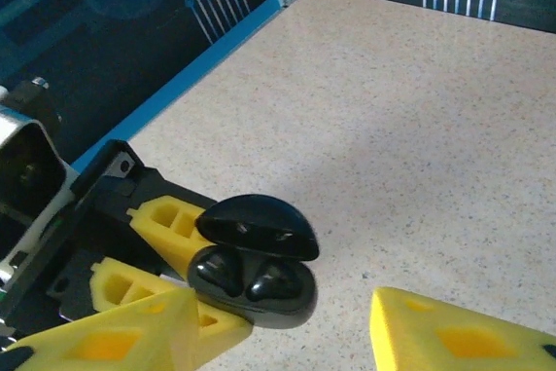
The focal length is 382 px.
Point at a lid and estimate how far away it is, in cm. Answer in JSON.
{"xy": [257, 228], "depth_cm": 13.4}
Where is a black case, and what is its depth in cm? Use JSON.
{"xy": [252, 290], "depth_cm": 13.1}
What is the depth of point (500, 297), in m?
0.342
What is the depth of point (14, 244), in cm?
13.6
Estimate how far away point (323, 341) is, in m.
0.366
